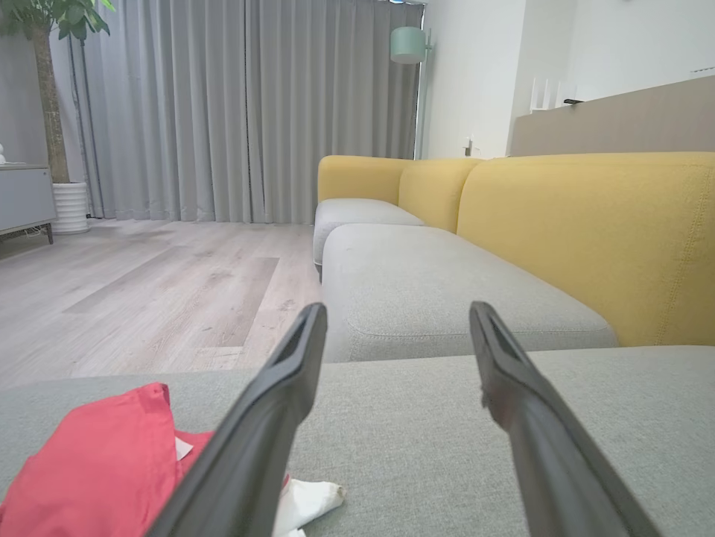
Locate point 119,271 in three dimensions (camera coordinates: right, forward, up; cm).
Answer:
(-119.4, 194.6, -1.9)

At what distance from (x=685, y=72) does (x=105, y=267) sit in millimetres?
2659

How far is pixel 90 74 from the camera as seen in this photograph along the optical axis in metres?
3.130

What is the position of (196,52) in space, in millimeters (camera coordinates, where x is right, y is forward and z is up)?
(-1317, 3184, 1783)

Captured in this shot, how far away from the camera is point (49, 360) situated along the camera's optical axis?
1.117m

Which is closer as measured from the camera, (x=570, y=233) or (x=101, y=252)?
(x=570, y=233)

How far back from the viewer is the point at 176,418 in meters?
0.334

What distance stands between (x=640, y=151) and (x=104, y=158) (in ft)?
12.418

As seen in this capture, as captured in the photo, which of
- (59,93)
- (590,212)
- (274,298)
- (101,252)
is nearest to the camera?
(590,212)

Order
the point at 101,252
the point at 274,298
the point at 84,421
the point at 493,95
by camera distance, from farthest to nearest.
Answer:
1. the point at 101,252
2. the point at 493,95
3. the point at 274,298
4. the point at 84,421

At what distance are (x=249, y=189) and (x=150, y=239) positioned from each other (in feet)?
3.420

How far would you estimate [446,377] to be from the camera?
0.392m

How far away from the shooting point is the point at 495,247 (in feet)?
4.173

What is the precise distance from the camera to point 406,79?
11.145 feet

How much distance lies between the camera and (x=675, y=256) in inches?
23.75

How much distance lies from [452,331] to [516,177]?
0.791 m

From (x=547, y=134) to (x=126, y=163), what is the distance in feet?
10.929

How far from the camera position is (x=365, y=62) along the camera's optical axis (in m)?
3.327

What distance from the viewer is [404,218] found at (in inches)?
76.19

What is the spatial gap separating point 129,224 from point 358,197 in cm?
196.3

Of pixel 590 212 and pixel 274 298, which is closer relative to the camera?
pixel 590 212

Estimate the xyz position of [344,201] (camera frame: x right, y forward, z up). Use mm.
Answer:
(-77, 2424, 433)

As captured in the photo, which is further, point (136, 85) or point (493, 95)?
point (136, 85)
